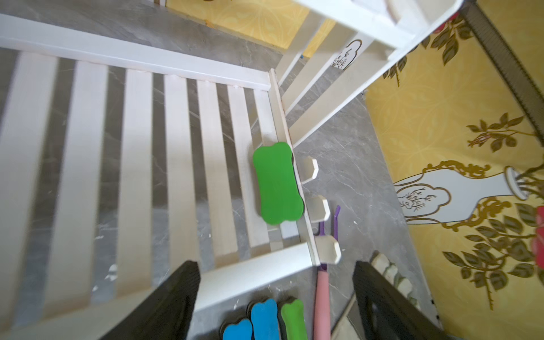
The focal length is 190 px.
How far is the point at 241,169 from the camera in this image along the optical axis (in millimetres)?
189

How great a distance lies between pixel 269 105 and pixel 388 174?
1.464ft

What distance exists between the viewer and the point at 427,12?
99 mm

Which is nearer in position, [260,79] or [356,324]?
[260,79]

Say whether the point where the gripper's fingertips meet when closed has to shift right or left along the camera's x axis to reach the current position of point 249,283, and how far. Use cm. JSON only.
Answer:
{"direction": "left", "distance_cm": 1.9}

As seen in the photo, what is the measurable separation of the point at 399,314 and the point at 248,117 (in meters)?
0.199

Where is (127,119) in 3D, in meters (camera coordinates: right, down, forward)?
(-0.123, -0.036, 0.159)

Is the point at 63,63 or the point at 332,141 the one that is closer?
the point at 63,63

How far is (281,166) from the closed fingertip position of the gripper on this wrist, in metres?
0.101

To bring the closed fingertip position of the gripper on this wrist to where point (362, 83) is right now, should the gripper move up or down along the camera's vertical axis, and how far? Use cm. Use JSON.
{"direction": "up", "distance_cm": 10.4}

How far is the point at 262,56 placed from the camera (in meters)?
0.466

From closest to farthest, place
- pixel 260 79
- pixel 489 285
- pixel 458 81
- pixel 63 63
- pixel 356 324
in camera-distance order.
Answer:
1. pixel 63 63
2. pixel 260 79
3. pixel 356 324
4. pixel 489 285
5. pixel 458 81

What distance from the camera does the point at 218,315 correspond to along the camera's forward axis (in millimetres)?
250

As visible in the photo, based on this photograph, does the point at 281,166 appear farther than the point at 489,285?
No

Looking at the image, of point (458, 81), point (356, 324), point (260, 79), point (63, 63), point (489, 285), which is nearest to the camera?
point (63, 63)

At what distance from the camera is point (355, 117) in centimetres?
55.7

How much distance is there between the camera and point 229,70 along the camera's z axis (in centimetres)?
21.8

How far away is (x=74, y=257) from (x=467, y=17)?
746 millimetres

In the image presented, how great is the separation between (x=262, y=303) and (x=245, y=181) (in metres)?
0.182

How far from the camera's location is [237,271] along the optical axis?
14.8 centimetres

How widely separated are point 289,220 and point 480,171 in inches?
20.66

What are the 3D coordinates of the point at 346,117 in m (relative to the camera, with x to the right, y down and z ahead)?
(0.208, -0.125, 0.536)

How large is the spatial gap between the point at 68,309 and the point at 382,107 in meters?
0.758

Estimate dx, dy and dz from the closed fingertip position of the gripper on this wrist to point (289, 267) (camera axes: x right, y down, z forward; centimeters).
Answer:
(1.4, 3.4, 7.1)

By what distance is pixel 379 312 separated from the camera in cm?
7.4

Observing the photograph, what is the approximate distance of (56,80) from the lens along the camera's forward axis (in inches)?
5.82

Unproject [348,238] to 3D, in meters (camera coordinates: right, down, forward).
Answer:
(0.155, 0.143, 0.392)
